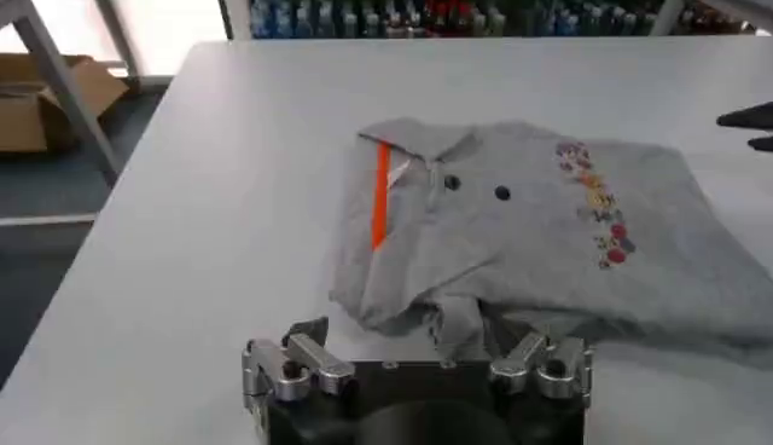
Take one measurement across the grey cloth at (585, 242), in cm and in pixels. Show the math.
True size ≈ 29.7 cm
Edges: (345, 235), (743, 248)
Size in pixels = √((743 - 345)² + (248 - 235)²) = 398 px
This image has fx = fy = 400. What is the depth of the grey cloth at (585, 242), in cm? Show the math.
Distance from the camera = focal length × true size / size in pixels = 400 × 29.7 / 398 = 29.8 cm
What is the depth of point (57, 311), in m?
0.265
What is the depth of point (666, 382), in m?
0.242
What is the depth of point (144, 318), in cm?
26.3
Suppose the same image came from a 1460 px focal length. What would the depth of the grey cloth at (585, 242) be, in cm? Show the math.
Distance from the camera = focal length × true size / size in pixels = 1460 × 29.7 / 398 = 108.9 cm
